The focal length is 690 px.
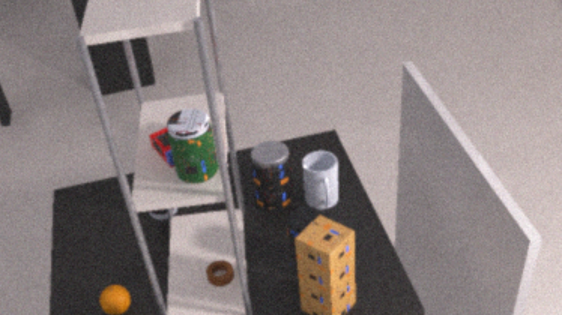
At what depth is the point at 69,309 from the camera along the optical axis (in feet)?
4.487

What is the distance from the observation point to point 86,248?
1.506 m

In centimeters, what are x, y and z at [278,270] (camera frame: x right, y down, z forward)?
(-0.5, 23.1, 141.3)

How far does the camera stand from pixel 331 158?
60.29 inches

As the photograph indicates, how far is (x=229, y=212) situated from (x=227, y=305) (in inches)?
11.14

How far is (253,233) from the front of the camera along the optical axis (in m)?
1.504

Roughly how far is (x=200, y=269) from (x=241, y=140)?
1.406 metres

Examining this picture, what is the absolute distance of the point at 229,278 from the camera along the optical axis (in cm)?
136.9

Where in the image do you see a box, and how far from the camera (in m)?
(326, 269), 1.199 m

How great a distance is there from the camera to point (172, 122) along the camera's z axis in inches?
43.23

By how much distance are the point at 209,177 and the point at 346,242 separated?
0.263 meters

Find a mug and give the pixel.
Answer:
(320, 182)

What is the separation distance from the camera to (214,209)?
157.4cm

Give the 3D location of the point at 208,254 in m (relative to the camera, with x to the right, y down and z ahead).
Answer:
(-0.153, 0.204, 1.445)

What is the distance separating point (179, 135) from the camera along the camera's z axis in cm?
108.0

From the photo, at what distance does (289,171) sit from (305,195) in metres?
0.080
